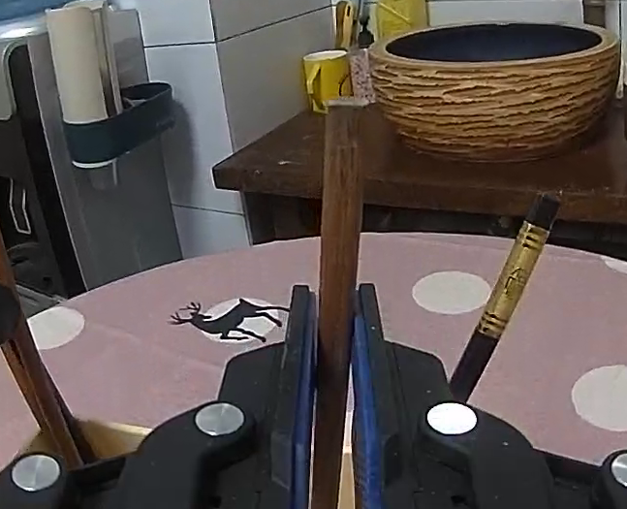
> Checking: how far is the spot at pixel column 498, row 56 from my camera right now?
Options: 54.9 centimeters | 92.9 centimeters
92.9 centimeters
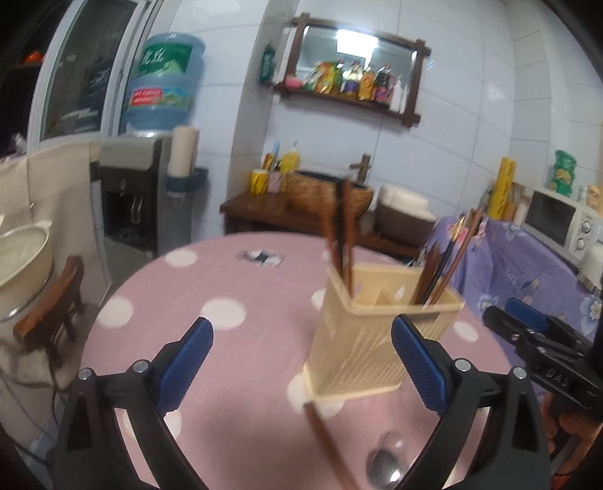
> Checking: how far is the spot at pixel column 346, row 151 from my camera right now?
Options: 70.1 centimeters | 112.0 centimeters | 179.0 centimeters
112.0 centimeters
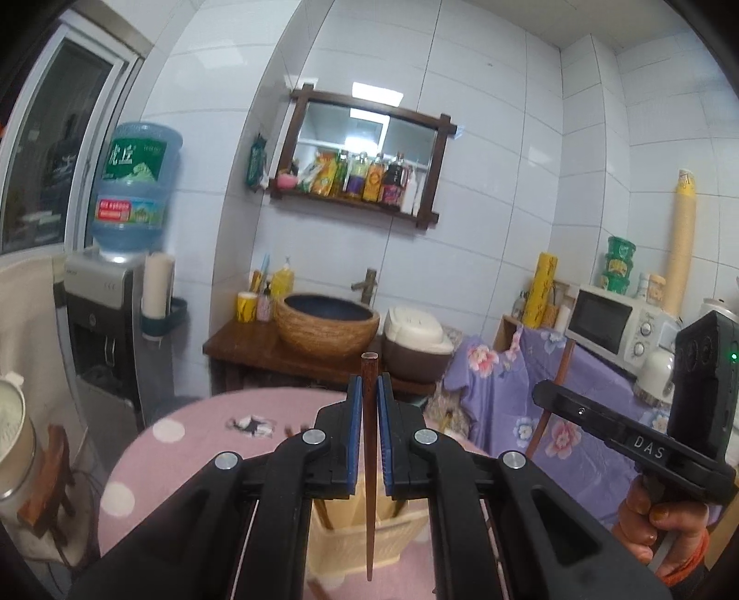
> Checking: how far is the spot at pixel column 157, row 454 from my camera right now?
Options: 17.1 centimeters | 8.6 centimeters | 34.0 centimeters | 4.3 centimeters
34.0 centimeters
